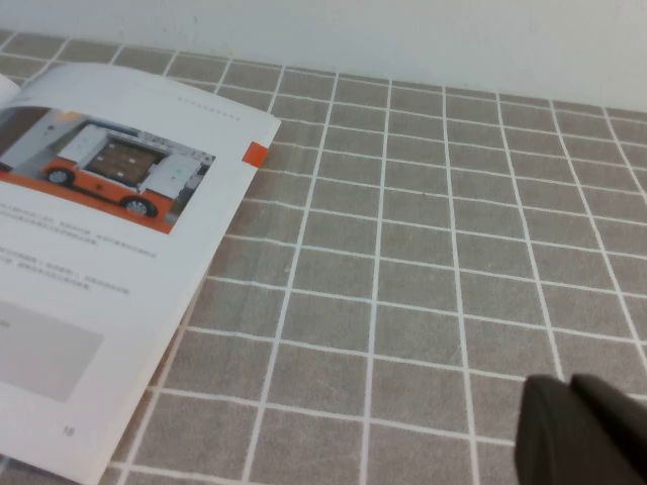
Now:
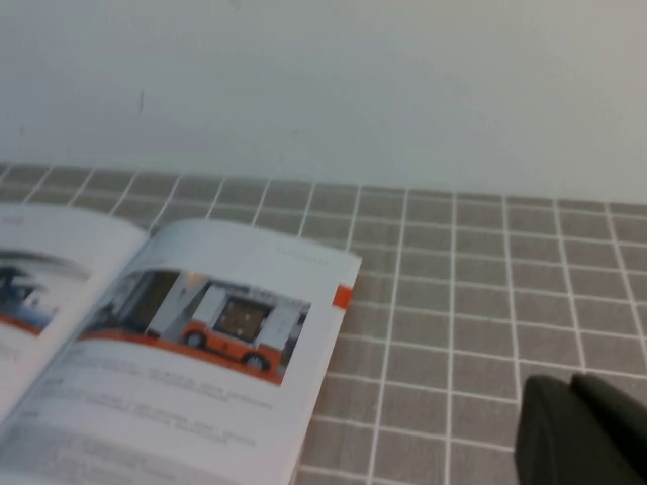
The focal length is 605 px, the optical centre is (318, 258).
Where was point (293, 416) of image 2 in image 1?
[183, 268]
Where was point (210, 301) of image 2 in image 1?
[85, 140]
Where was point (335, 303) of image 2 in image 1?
[245, 159]
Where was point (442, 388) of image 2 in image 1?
[368, 254]
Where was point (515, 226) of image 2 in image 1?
[454, 114]
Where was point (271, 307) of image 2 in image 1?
[164, 154]
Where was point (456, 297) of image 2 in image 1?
[388, 172]
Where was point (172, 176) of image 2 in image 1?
[59, 38]
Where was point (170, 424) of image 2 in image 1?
[12, 263]
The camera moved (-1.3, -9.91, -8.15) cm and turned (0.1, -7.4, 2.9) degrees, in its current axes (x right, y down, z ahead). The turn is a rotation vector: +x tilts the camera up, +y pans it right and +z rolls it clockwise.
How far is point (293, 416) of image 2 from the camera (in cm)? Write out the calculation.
Match in image 1: (183, 268)
Lens distortion: small
Without the rotation = (183, 268) rotated by (-0.1, 7.4, -2.9) degrees = (264, 274)
Shift in y = 274 − 416 = -142 px
Pixels from centre = 274 − 258 = 16 px
Depth = (focal length × move down − pixels from centre × move ahead) / shift = (605 × (-9.91) − 16 × (-8.15)) / (-142) = (-5995.55 − (-130.4)) / (-142) = -5865.15 / (-142) = 41.3 cm
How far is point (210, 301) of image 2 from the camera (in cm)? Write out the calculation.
Match in image 1: (85, 140)
Lens distortion: small
Without the rotation = (85, 140) rotated by (-0.1, 7.4, -2.9) degrees = (166, 155)
Shift in y = 155 − 301 = -146 px
Pixels from centre = 155 − 258 = -103 px
Depth = (focal length × move down − pixels from centre × move ahead) / shift = (605 × (-9.91) − (-103) × (-8.15)) / (-146) = (-5995.55 − 839.45) / (-146) = -6835 / (-146) = 46.8 cm
